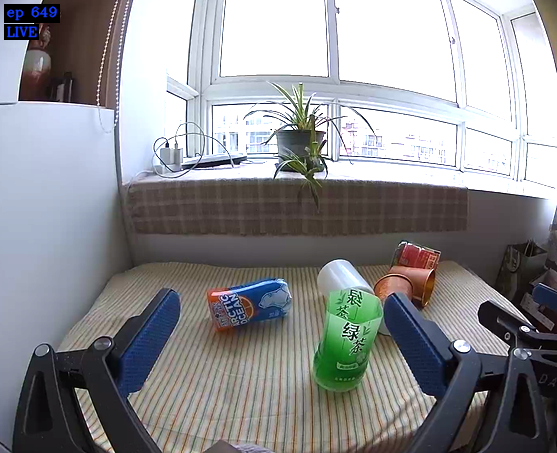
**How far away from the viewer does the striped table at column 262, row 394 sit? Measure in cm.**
24.6 cm

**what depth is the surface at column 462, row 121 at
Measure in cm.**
119.0 cm

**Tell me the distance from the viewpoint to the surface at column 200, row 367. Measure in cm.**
28.1 cm

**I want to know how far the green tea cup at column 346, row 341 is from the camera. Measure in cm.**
21.8 cm

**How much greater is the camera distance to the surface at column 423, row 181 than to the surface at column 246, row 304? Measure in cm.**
22.8 cm

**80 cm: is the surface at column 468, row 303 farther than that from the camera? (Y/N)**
N

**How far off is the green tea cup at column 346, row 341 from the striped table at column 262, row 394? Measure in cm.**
12.5 cm

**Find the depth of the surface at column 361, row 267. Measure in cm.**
55.2 cm

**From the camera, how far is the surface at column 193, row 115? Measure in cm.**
115.0 cm

